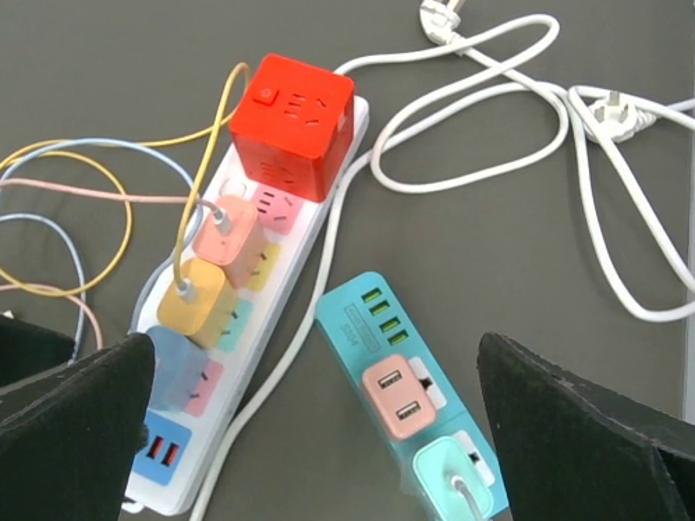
Relative to the gripper, the red cube located at (294, 123) is on the left.
The separation between the fingertips and the pink adapter located at (394, 397) measures 142 millimetres.
Relative to my fingers, the teal strip located at (365, 318) is on my right.
The teal plug located at (447, 478) lies roughly 158 millimetres from the fingertips.
